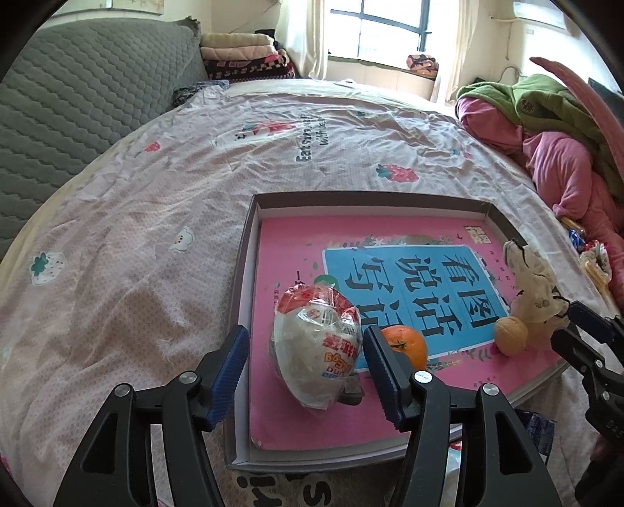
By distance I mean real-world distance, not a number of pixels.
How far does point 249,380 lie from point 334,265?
0.382 ft

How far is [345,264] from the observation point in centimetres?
20.6

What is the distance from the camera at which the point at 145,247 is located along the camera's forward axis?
0.658 feet

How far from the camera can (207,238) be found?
21.6cm

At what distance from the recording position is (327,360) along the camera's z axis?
0.103 m

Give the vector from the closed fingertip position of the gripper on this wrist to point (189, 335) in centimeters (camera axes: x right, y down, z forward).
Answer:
(-8.6, 1.5, 2.4)

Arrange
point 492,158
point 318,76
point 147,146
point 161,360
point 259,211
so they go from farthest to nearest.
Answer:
point 318,76
point 492,158
point 147,146
point 259,211
point 161,360

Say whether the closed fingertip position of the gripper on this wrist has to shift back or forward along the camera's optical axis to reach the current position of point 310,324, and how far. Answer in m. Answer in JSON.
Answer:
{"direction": "back", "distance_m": 0.020}

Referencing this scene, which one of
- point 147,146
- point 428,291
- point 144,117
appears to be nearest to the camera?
point 428,291

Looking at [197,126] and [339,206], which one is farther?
[197,126]

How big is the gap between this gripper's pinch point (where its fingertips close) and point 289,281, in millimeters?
68

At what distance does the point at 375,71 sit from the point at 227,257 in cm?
285.0

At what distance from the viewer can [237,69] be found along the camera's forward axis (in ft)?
3.837

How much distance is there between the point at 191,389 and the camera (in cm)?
6.6

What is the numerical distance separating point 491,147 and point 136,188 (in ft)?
3.270

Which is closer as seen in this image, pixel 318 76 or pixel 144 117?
pixel 144 117

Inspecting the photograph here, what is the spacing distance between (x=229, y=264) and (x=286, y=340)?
116 mm

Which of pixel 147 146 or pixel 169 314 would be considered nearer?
pixel 169 314

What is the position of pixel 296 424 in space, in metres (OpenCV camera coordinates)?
(-0.007, 0.091, 0.118)

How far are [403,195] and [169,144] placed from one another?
43.3 cm

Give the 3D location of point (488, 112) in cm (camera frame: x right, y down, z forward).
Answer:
(64.5, -55.5, 54.2)

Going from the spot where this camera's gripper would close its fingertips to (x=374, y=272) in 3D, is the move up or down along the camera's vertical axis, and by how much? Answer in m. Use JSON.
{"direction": "up", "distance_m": 0.030}

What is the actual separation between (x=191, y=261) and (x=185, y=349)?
0.081 meters

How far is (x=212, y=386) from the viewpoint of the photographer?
2.76 inches

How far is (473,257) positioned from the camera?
21.5 centimetres

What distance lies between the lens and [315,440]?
11.2 cm

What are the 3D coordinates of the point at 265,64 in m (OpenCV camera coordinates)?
(-0.296, -1.387, 1.185)
